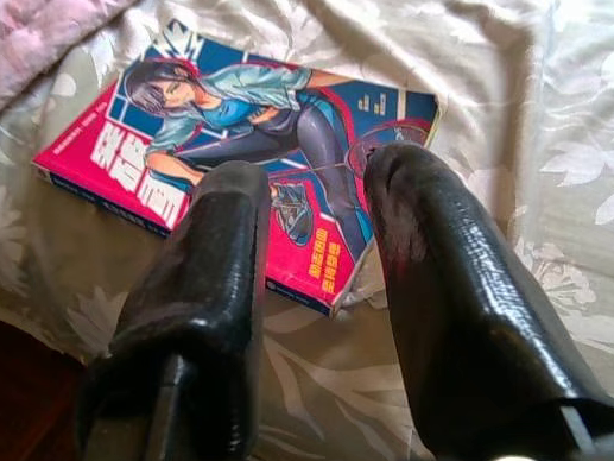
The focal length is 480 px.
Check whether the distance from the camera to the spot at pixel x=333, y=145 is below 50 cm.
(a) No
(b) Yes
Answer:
(b) Yes
